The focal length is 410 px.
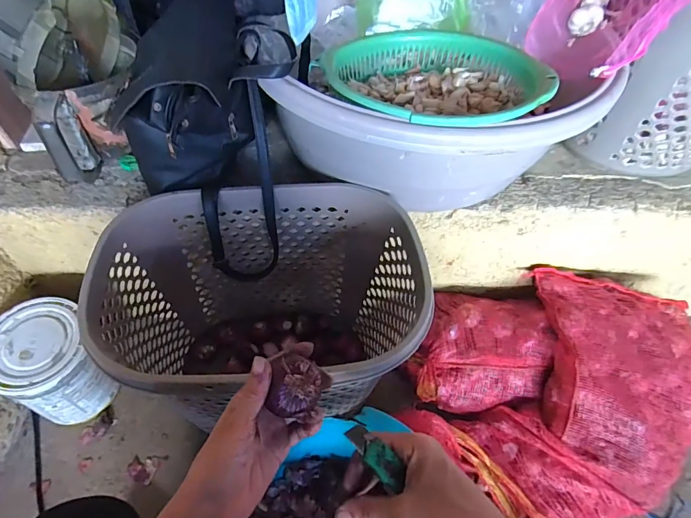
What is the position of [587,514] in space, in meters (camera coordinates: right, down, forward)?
(0.400, 0.427, 0.727)

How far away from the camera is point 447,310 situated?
0.854 m

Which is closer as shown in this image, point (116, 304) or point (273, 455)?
point (273, 455)

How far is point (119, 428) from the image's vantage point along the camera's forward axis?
0.772m

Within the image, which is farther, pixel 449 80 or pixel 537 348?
pixel 537 348

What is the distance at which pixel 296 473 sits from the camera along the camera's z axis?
2.374 ft

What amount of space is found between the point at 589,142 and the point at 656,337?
368 mm

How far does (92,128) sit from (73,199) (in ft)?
0.411

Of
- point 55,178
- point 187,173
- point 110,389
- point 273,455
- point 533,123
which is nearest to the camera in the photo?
point 273,455

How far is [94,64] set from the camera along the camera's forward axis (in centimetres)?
70.0

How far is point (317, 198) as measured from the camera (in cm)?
67.1

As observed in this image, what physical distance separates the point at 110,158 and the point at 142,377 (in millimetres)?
456

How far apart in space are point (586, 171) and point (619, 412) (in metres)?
0.424

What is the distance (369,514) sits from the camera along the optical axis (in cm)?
32.2

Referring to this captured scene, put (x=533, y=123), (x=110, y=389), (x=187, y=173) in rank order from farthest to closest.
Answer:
(x=110, y=389), (x=187, y=173), (x=533, y=123)

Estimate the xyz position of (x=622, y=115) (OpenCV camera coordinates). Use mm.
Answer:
(443, -232, 711)

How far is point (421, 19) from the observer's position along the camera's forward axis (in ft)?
2.370

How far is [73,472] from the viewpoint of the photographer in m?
0.716

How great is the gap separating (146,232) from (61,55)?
0.331m

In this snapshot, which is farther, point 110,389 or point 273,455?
point 110,389

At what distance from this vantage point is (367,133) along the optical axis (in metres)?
0.515

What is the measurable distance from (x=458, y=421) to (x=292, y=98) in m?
0.669

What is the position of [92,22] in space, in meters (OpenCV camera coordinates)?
(-0.426, -0.397, 0.649)
